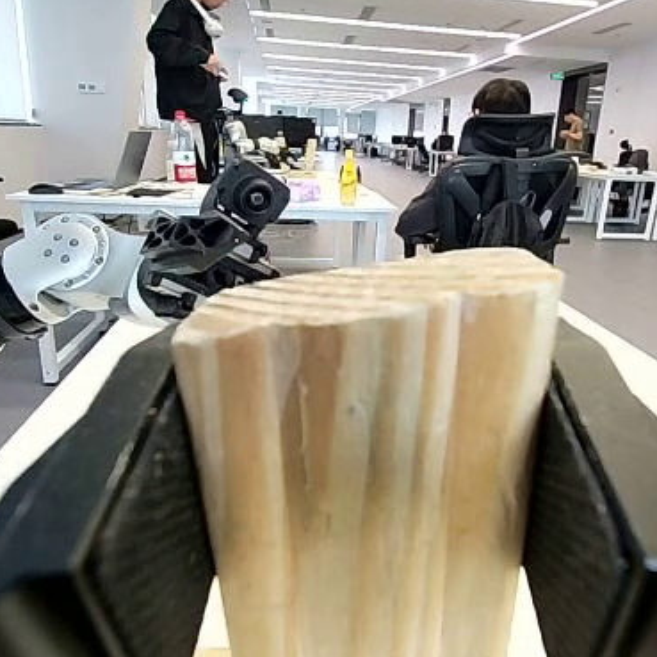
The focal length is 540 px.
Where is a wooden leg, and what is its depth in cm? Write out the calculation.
Location: (362, 399)
Opposite edges: (200, 470), (526, 470)
Apparent size = 526 - 200 = 326 px
Real size ≈ 4.1 cm
Distance from the camera = focal length · real size / apparent size = 540 · 4.1 / 326 = 6.8 cm
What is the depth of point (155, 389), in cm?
6.2
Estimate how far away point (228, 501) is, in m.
0.067
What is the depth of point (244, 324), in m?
0.061
